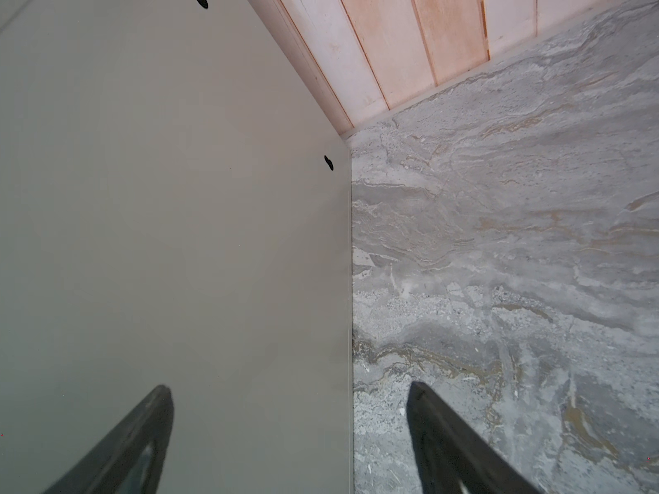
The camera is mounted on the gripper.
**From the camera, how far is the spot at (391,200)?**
~38.3 centimeters.

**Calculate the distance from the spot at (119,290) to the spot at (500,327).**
~29.5 centimeters.

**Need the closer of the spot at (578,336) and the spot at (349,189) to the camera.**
The spot at (578,336).

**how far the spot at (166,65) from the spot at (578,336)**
~35.5 centimeters.

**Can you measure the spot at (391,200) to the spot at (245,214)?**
~22.8 centimeters.

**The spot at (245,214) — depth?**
~21.1 centimeters.

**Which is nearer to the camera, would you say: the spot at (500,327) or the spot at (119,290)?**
The spot at (119,290).

